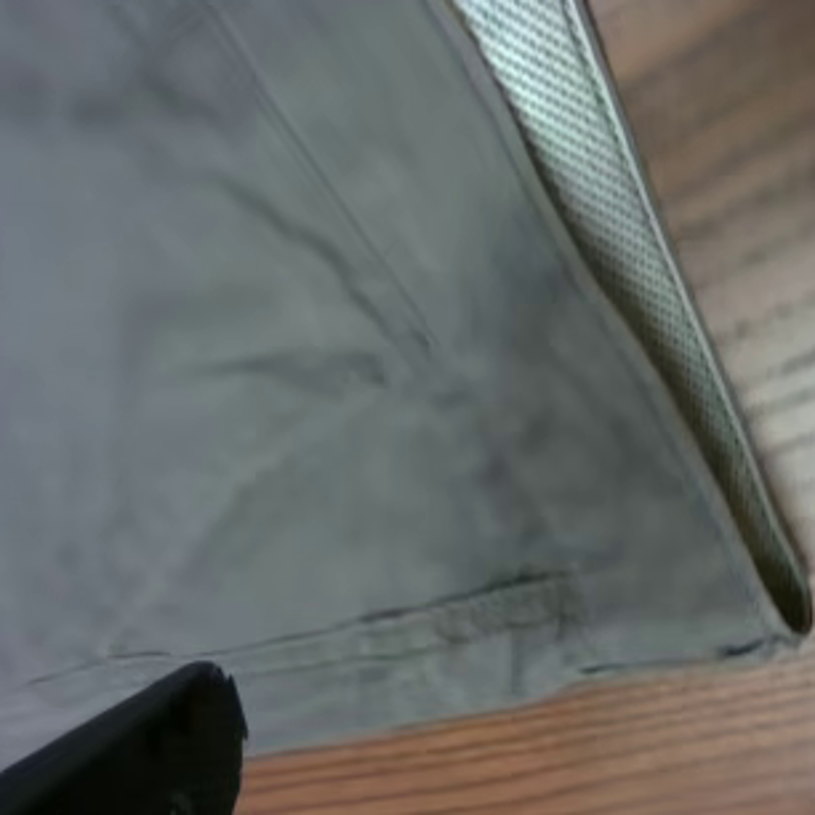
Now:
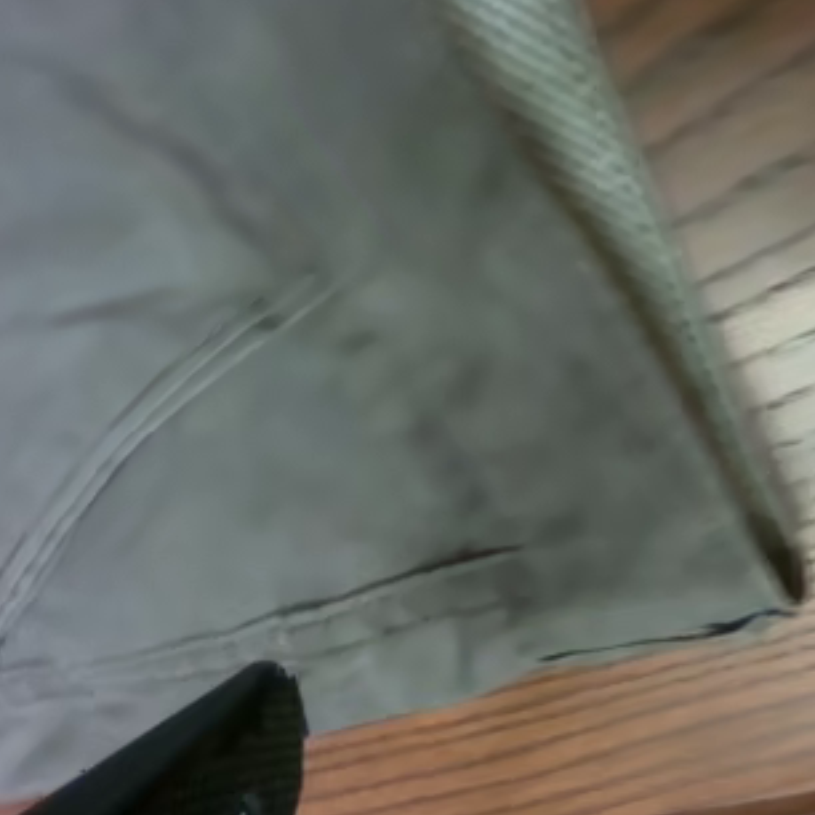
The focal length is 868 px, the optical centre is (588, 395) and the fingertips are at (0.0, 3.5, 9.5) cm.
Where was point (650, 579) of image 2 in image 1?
[673, 605]
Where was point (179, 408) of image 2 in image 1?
[302, 446]
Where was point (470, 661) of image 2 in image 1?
[522, 669]
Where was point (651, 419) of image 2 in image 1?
[679, 470]
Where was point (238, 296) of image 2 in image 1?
[358, 358]
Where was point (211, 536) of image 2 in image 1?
[311, 552]
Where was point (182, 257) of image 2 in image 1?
[315, 324]
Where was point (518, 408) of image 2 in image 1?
[572, 457]
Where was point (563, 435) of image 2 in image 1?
[607, 480]
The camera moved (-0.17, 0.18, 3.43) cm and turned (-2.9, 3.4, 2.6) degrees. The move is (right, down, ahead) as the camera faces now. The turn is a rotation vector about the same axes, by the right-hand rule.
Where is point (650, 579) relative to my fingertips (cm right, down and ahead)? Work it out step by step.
Match in image 1: (673, 605)
Lens distortion: small
Without the rotation = (673, 605) rotated by (2.9, -3.4, -2.6) degrees = (629, 555)
Parallax in y = 555 − 579 = -24 px
Pixels from centre = 555 − 395 = 160 px
Depth = (focal length × move down − pixels from centre × move ahead) / parallax = (868 × 0.18 − 160 × 3.43) / (-24) = (156.24 − 548.8) / (-24) = -392.56 / (-24) = 16.4 cm
Right of the camera = (x − centre x) × depth / focal length = (650 − 588) × 16.4 / 868 = 1.2 cm
Down from the camera = (y − centre y) × depth / focal length = (579 − 395) × 16.4 / 868 = 3.5 cm
From the fingertips = (right, down, depth) − fingertips = (1.2, 3.5, 16.4) − (0.0, 3.5, 9.5) = (1.2, 0.0, 6.9) cm
Between the fingers? no
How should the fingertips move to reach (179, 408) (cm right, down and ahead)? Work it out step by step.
Match in image 1: (302, 446)
Lens distortion: small
Without the rotation = (302, 446) rotated by (2.9, -3.4, -2.6) degrees = (246, 417)
Parallax in x = 246 − 179 = 67 px
Pixels from centre = 246 − 588 = -342 px
Depth = (focal length × move right − pixels from centre × move ahead) / parallax = (868 × (-0.17) − (-342) × 3.43) / 67 = (-147.56 − (-1173.06)) / 67 = 1025.5 / 67 = 15.3 cm
Right of the camera = (x − centre x) × depth / focal length = (179 − 588) × 15.3 / 868 = -7.2 cm
Down from the camera = (y − centre y) × depth / focal length = (408 − 395) × 15.3 / 868 = 0.2 cm
From the fingertips = (right, down, depth) − fingertips = (-7.2, 0.2, 15.3) − (0.0, 3.5, 9.5) = (-7.2, -3.3, 5.8) cm
Between the fingers? no
